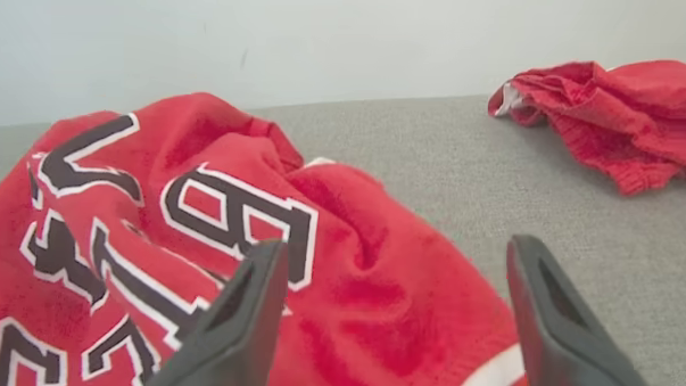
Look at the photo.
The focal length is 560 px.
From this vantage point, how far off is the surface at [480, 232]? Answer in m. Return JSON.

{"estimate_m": 0.283}

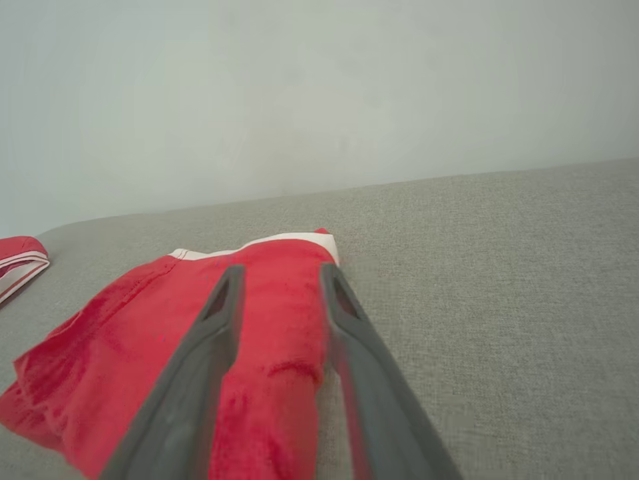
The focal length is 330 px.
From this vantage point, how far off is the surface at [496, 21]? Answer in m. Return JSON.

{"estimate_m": 0.396}

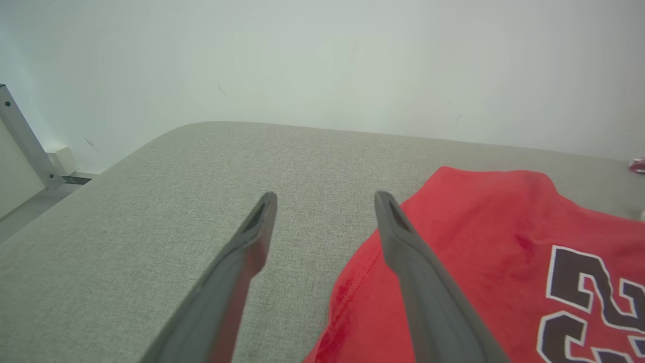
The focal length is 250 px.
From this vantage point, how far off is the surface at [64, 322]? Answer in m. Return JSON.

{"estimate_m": 0.164}

